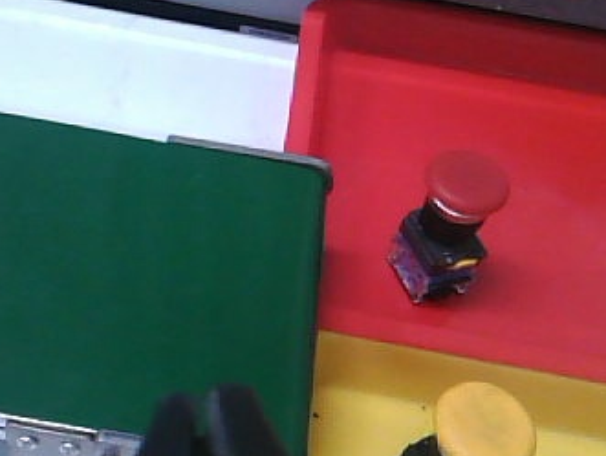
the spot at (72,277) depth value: 362 millimetres
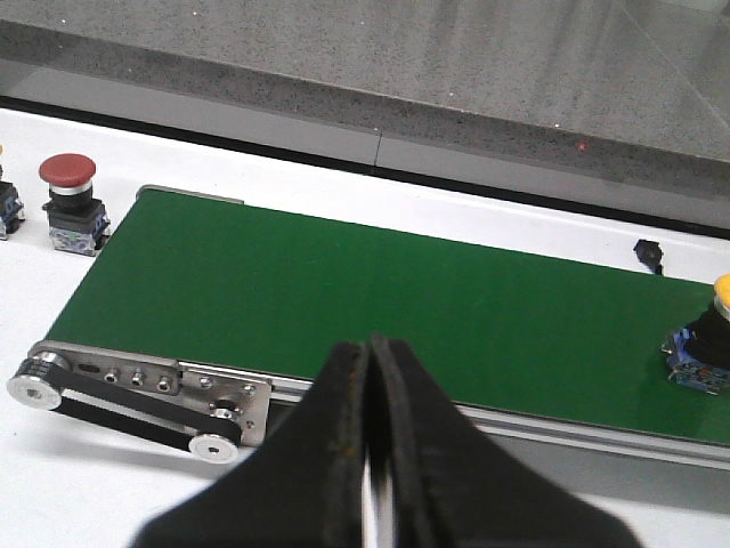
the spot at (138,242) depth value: 380 millimetres
